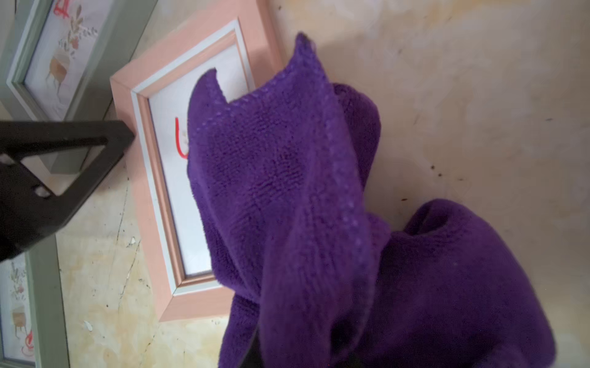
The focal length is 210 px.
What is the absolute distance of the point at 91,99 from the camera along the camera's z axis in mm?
193

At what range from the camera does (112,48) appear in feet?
0.598

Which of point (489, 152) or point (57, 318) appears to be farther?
point (57, 318)

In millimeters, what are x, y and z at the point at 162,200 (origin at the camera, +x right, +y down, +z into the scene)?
(-110, 15, 170)

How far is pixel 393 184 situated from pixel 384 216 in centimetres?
1.9

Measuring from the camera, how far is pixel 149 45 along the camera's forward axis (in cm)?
18.9

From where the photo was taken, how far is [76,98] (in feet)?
0.658

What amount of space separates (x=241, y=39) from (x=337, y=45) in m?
0.064

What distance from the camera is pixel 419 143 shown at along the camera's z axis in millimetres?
120

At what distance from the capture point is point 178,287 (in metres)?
0.167

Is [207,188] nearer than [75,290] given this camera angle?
Yes

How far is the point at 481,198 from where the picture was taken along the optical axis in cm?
11.0

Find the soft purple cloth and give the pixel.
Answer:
(287, 191)

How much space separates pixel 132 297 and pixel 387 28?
0.962 ft

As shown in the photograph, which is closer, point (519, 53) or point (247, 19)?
point (519, 53)

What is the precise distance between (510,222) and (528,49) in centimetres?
8.3

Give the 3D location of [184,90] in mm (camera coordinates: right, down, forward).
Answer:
(-89, -69, 166)

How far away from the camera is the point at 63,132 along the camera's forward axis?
136mm
